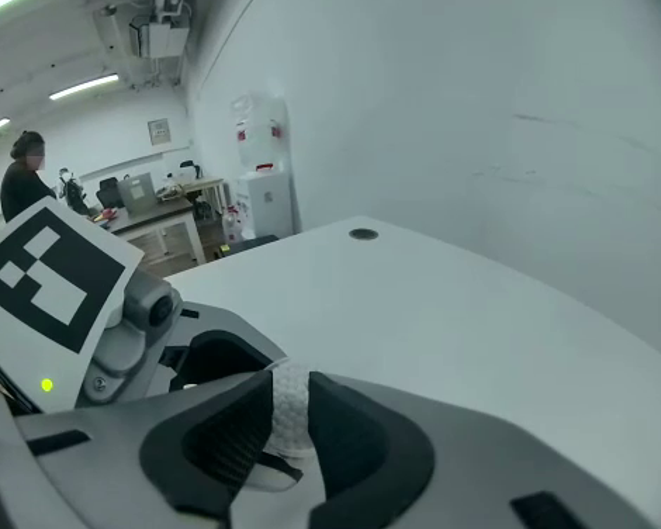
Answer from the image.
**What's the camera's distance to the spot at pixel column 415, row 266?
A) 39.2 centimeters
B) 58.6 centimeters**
A

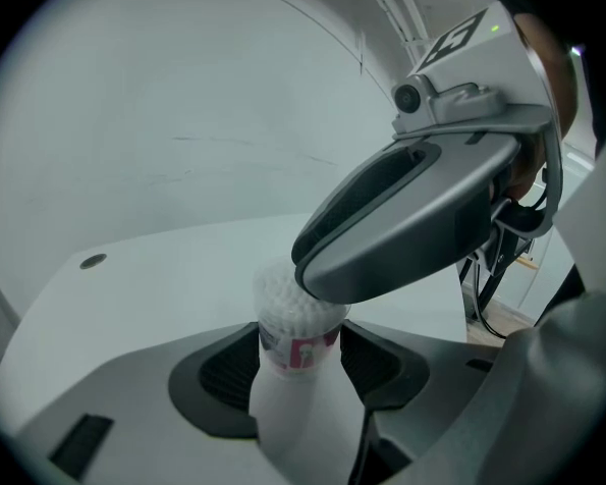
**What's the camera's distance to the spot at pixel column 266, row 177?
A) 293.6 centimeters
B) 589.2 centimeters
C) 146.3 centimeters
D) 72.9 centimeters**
D

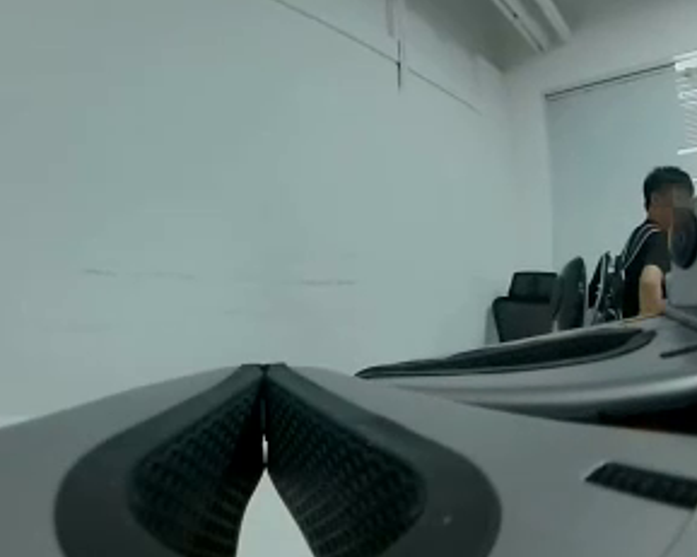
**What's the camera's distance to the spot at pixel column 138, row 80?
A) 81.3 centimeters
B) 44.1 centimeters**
A

